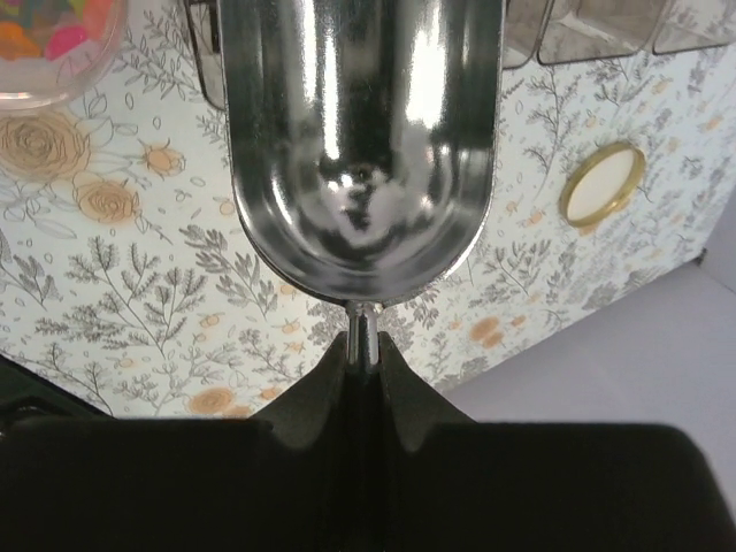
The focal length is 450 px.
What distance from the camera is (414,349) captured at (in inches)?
19.22

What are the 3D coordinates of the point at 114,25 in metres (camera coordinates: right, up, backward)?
(-0.105, 0.106, -0.185)

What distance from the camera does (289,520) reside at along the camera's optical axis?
4.5cm

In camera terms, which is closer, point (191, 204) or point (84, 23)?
point (84, 23)

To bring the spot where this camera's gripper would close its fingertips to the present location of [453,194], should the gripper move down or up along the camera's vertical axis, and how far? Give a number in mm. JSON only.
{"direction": "up", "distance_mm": 41}

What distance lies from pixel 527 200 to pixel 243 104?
0.332 metres

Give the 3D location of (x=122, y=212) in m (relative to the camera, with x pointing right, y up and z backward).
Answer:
(-0.137, 0.038, -0.250)

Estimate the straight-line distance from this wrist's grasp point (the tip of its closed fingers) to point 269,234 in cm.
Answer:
5.1

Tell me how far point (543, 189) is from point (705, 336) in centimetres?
41.9

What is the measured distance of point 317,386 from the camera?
95mm

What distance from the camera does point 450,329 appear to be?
1.617 ft

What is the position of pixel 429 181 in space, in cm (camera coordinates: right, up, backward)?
(1.5, 2.5, -11.3)

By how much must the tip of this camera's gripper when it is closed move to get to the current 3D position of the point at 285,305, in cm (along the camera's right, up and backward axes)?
(-6.4, 0.0, -20.9)

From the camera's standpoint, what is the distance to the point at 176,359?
1.147 feet

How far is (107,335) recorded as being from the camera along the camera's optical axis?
0.305m

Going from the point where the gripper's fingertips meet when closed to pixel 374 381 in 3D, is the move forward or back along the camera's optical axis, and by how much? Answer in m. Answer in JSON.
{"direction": "back", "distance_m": 0.046}

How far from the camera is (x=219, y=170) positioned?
0.258 m

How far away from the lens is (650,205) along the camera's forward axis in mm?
490

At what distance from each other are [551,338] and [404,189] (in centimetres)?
60.6

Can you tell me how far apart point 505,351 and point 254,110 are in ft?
1.777

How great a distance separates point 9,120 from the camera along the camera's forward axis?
200 mm

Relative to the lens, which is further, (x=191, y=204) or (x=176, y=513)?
(x=191, y=204)

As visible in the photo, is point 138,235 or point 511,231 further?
point 511,231

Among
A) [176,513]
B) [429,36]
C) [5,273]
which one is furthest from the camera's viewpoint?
[5,273]

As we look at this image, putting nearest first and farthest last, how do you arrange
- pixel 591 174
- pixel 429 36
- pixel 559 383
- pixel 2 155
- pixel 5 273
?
pixel 429 36 → pixel 2 155 → pixel 5 273 → pixel 591 174 → pixel 559 383

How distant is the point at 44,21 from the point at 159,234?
12.1 cm
